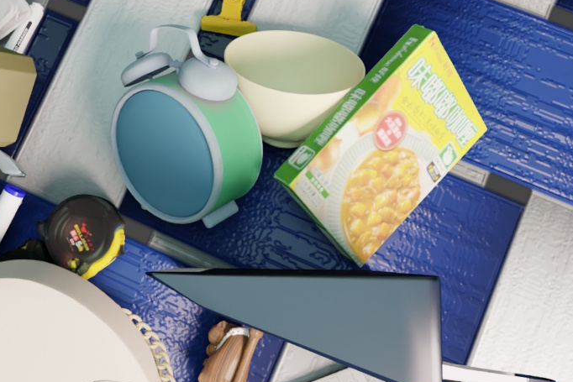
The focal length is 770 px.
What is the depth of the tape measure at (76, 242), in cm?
67.6
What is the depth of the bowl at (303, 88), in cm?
66.4
